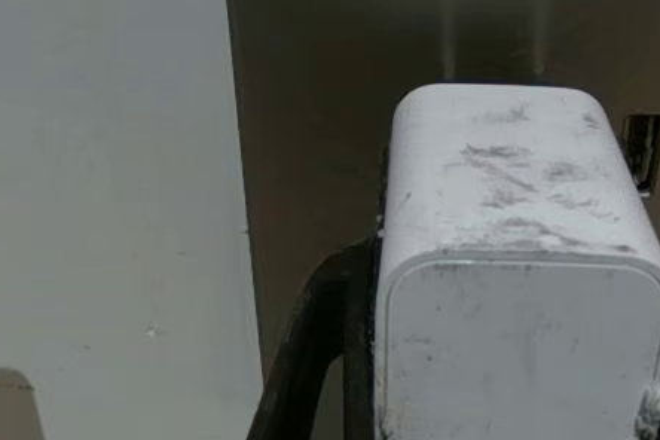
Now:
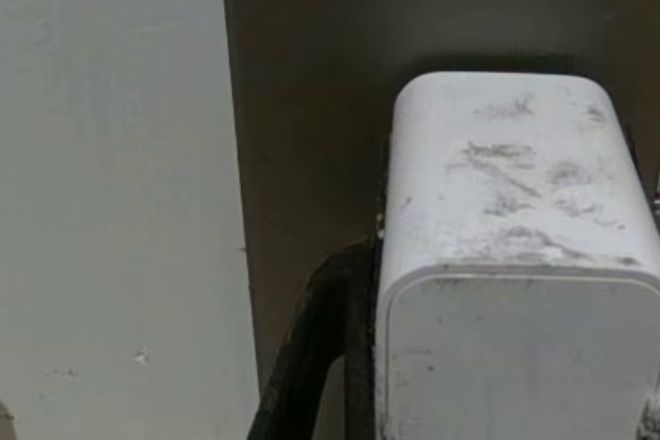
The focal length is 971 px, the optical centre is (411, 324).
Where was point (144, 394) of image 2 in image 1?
[156, 366]
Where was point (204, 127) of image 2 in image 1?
[209, 122]
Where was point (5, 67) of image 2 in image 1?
[28, 70]
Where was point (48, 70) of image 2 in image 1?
[67, 73]
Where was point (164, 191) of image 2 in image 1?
[173, 180]
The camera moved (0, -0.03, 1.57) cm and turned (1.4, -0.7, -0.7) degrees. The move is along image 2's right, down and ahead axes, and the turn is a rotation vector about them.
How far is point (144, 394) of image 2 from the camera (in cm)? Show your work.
Same point in image 1: (156, 366)
Lens distortion: small
With the camera's turn undone = (156, 366) rotated by (-1.4, 0.7, 0.7) degrees = (168, 387)
Shift in x = 168 − 144 = 24 px
Pixels from centre = 168 − 411 = -243 px
Depth = (focal length × move right − pixels from centre × move ahead) / shift = (971 × 0 − (-243) × 1.57) / 24 = (0 − (-381.51)) / 24 = 381.51 / 24 = 15.9 cm
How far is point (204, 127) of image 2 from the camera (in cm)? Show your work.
Same point in image 1: (209, 122)
Lens distortion: small
With the camera's turn undone = (209, 122) rotated by (-1.4, 0.7, 0.7) degrees = (225, 145)
Shift in x = 225 − 204 = 21 px
Pixels from centre = 225 − 411 = -186 px
Depth = (focal length × move right − pixels from centre × move ahead) / shift = (971 × 0 − (-186) × 1.57) / 21 = (0 − (-292.02)) / 21 = 292.02 / 21 = 13.9 cm
